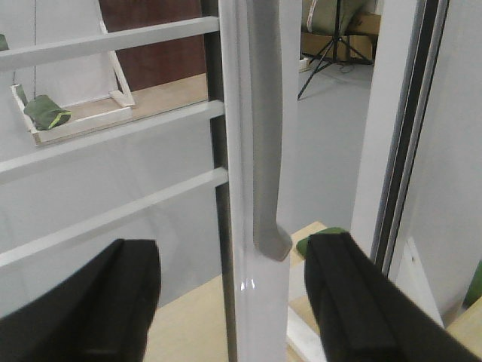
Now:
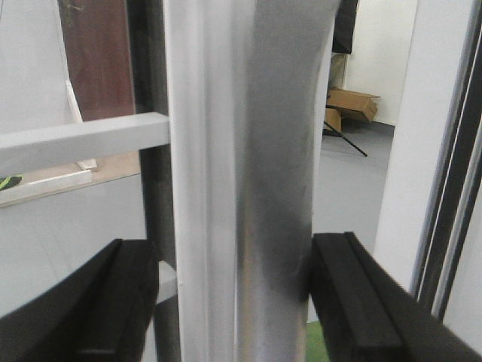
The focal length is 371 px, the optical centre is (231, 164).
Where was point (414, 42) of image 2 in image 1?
out of view
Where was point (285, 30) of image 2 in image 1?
out of view
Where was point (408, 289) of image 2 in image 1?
[390, 153]
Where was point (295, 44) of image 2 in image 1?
out of view
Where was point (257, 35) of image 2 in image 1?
out of view
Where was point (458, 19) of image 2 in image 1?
out of view
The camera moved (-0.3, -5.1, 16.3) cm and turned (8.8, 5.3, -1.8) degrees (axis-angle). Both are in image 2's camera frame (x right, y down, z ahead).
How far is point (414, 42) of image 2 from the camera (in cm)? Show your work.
In image 1: out of view, so can't triangulate
Depth by eye ≈ 31.2 cm
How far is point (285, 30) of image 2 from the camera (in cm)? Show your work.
In image 1: out of view, so can't triangulate
Depth by eye ≈ 10.1 cm
